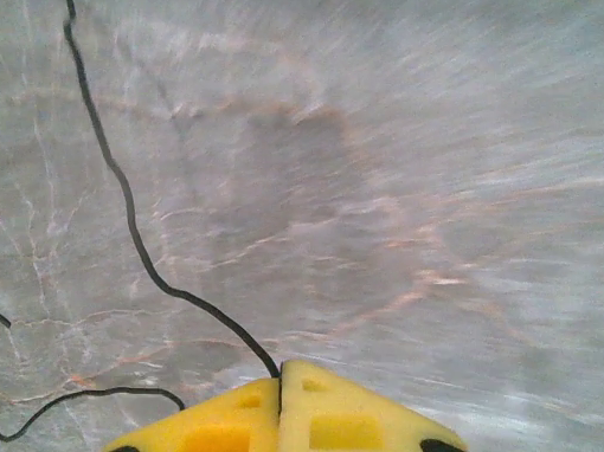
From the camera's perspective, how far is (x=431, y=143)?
0.482ft

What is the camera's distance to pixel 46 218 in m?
0.149

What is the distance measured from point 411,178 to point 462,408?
8.2cm

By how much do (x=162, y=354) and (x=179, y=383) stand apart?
0.040ft

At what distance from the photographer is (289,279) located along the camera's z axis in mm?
154

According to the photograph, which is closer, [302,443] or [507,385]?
[302,443]

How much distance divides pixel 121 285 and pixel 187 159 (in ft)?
0.160

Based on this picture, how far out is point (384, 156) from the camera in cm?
14.7

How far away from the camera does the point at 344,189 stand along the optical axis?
149 millimetres

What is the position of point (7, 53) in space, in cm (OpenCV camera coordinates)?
(-9.3, -5.4, 13.9)

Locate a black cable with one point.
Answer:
[127,204]

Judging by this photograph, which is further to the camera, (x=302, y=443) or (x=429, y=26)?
(x=429, y=26)

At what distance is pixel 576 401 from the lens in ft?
0.538

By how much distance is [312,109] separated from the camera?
0.144 m

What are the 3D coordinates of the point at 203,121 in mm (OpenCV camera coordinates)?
(-31, -33, 144)

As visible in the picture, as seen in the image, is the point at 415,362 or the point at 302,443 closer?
the point at 302,443

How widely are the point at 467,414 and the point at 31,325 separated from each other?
154 millimetres

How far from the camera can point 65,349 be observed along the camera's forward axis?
0.158 m
